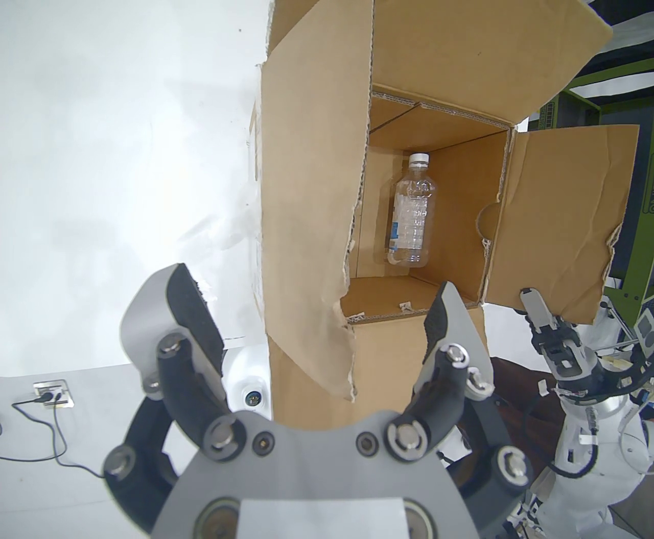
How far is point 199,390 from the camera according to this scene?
2.85 inches

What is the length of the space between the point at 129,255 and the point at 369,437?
37.7 cm

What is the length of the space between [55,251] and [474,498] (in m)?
0.447

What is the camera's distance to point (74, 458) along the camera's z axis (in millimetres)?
882

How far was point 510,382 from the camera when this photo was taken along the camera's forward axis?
34.87 inches

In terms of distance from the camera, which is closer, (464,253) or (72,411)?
(464,253)

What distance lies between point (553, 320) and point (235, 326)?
44.0 cm

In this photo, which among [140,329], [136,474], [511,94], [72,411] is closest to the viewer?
[136,474]

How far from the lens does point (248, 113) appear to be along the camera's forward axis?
0.328 meters

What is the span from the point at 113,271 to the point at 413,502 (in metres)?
0.402

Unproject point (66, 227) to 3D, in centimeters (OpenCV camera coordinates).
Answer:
(-31.6, -5.7, 28.8)

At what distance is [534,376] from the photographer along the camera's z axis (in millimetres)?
831

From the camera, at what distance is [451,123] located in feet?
0.931

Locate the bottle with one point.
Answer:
[411, 214]

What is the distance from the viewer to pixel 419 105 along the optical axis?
0.246 meters

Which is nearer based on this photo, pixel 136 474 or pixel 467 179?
pixel 136 474

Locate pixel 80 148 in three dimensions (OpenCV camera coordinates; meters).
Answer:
(-0.287, -0.151, 0.274)

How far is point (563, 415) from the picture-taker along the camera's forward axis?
2.216 feet
